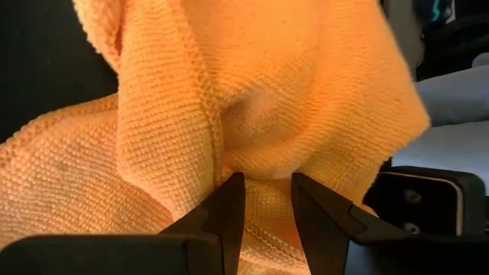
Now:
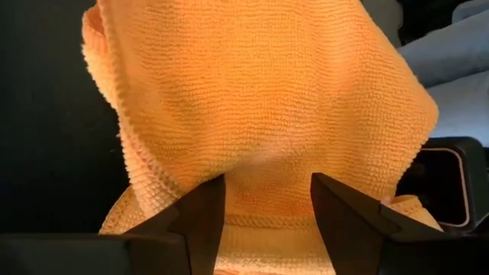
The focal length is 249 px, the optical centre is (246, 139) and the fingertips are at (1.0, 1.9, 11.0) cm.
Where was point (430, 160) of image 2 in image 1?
[426, 188]
